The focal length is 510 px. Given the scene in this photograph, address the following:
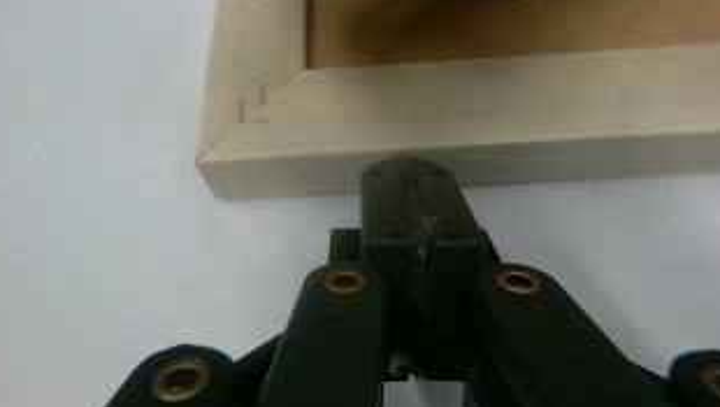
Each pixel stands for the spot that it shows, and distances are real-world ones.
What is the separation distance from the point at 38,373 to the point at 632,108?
19.1 centimetres

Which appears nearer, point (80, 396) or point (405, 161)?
point (405, 161)

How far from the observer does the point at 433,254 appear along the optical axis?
0.078 meters

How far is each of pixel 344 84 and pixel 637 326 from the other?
110 millimetres

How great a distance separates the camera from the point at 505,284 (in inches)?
2.90

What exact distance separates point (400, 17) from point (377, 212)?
12.9cm

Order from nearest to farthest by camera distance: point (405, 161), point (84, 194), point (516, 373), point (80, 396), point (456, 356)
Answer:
point (516, 373)
point (456, 356)
point (405, 161)
point (80, 396)
point (84, 194)

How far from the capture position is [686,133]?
0.141m

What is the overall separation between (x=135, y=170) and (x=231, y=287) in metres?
0.058

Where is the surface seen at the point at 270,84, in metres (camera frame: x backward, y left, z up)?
(-0.167, 0.030, 0.040)

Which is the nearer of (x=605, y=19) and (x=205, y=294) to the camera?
(x=205, y=294)

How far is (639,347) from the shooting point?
136 millimetres

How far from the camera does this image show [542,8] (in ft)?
0.620

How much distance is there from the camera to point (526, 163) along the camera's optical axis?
0.154 metres

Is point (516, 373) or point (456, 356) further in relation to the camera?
point (456, 356)

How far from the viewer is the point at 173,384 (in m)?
0.060

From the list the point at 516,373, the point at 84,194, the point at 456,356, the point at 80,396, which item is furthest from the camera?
the point at 84,194

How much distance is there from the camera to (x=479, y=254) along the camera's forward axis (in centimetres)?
7.9

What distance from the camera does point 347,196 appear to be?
0.541 feet

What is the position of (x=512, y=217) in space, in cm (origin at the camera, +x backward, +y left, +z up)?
(-15.3, -4.6, -0.4)

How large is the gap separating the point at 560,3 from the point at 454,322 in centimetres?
15.6

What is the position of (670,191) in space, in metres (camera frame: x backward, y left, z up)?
(-0.153, -0.094, 0.004)

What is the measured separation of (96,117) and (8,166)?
0.035 metres
